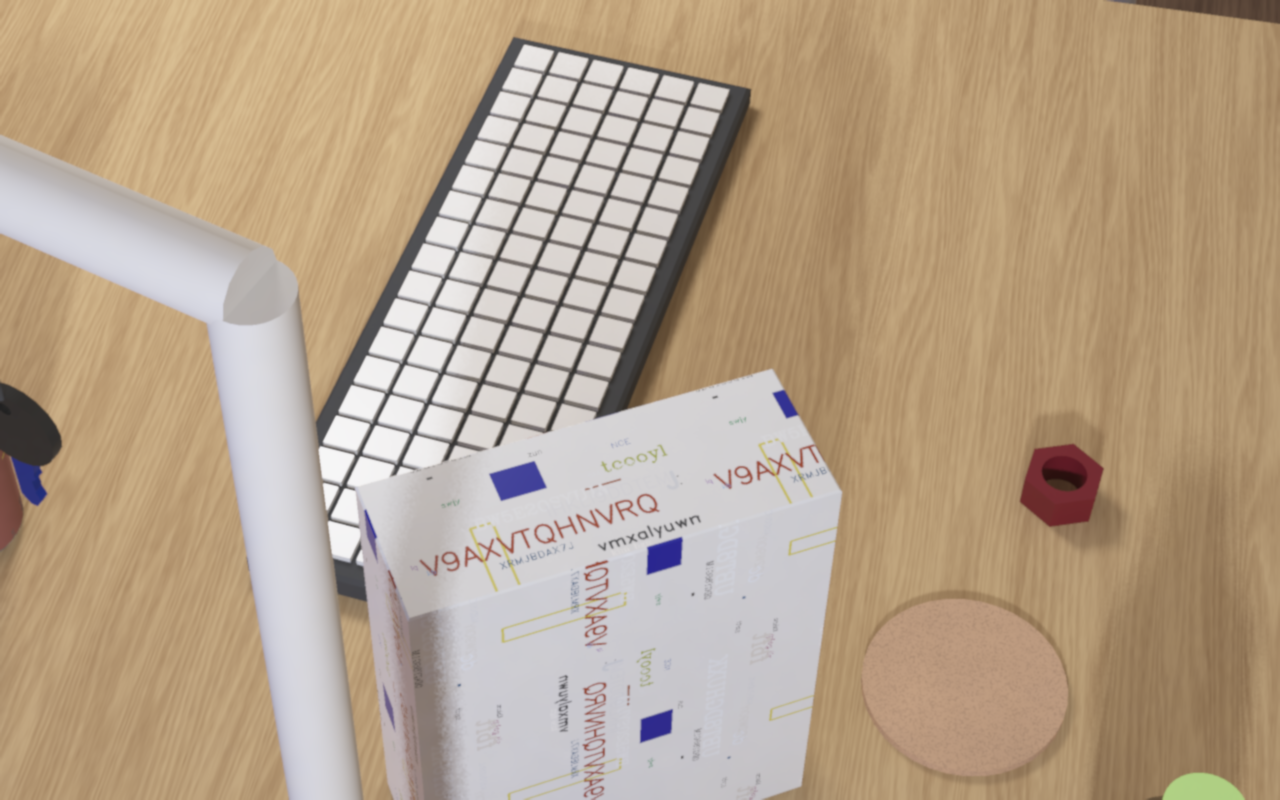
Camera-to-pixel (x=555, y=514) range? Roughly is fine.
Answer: about 82 cm
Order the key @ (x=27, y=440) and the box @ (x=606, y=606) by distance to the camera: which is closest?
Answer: the key
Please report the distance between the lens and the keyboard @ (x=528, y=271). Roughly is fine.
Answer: about 114 cm
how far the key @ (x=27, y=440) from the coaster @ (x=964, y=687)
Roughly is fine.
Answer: about 52 cm
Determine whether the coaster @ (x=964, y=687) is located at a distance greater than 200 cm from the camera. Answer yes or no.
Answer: no
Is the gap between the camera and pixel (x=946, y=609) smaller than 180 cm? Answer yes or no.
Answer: yes
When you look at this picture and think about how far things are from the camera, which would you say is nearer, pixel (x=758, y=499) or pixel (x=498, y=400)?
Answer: pixel (x=758, y=499)
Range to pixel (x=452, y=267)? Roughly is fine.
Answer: about 114 cm
